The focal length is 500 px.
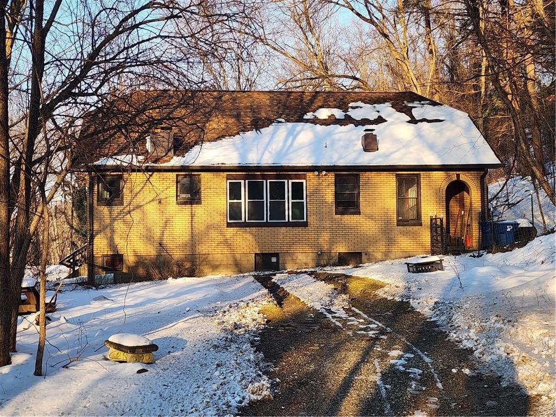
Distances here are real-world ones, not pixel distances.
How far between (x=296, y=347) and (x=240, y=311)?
2.56 metres

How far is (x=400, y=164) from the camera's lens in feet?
58.4

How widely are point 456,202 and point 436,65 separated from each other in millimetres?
11569

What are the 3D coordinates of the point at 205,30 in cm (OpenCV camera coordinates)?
(-91, -223, 631)

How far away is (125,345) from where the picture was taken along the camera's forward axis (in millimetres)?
5988

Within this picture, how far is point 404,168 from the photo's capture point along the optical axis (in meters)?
18.0

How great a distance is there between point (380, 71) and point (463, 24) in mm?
27819

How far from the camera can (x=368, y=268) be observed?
1482 centimetres

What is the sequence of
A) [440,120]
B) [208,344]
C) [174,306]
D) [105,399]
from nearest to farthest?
[105,399]
[208,344]
[174,306]
[440,120]

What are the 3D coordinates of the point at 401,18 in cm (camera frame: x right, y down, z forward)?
(283, -437, 1158)

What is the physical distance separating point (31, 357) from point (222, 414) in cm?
289

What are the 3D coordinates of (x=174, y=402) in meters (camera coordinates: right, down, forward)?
(-1.02, 1.91, 4.97)

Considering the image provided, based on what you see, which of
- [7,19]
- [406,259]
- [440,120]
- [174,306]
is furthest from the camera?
[440,120]

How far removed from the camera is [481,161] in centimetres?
1791

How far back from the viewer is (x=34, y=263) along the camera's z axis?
922 cm

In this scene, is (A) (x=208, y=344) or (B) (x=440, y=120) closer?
(A) (x=208, y=344)

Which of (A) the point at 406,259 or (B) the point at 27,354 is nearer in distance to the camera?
(B) the point at 27,354

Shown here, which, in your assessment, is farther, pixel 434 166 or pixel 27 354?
pixel 434 166

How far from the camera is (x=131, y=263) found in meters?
17.6

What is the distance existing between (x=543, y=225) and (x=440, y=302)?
38.5ft

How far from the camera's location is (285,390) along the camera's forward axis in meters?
5.57

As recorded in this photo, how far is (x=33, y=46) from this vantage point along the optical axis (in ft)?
17.7

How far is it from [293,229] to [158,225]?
15.6 ft
